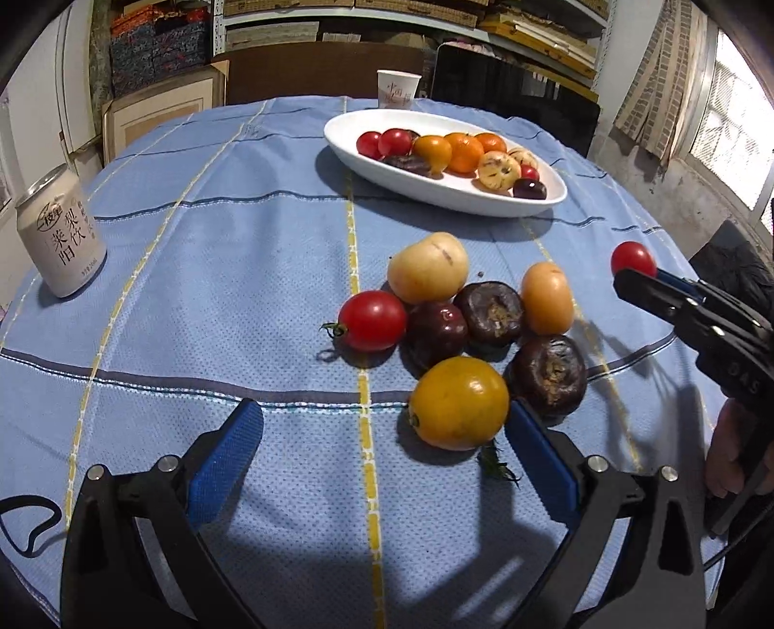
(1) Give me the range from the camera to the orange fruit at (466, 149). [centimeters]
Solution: 24.4
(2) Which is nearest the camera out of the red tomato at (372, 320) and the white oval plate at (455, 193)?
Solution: red tomato
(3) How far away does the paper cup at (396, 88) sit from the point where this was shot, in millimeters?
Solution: 366
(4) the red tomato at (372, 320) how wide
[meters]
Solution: 0.030
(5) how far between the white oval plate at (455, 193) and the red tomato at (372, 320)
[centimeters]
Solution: 11.7
